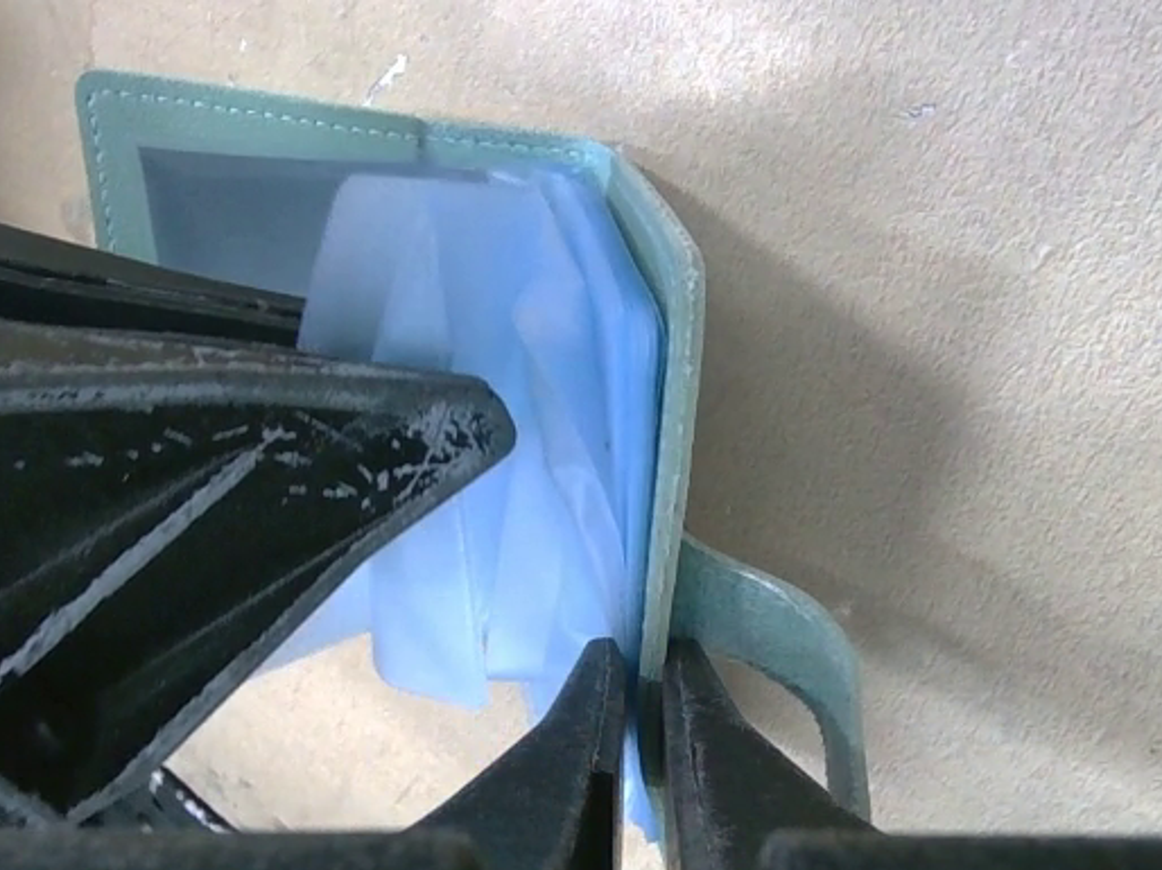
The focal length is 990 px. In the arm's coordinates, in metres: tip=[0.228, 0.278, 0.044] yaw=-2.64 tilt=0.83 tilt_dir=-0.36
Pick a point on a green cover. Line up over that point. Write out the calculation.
Green cover: pixel (654, 337)
Where the gripper would land: (760, 596)
Error right in the picture: about 0.012 m, ignoring height (the point only appears left of the landing spot because of the viewpoint)
Error up in the picture: about 0.049 m
Picture right, in the arm's axes = (cos(yaw), sin(yaw)) = (cos(-2.64), sin(-2.64)) = (-0.877, -0.481)
Picture up, in the arm's axes = (-sin(yaw), cos(yaw)) = (0.481, -0.877)
Move = error right * picture right + error up * picture up = 0.012 * (-0.877, -0.481) + 0.049 * (0.481, -0.877) = (0.013, -0.049) m
New position = tip + move = (0.228, 0.278) + (0.013, -0.049) = (0.241, 0.229) m
Distance to move = sqrt(0.013^2 + (-0.049)^2) = 0.051 m
Already lined up (within 0.02 m)? 0.051 >= 0.02, so no
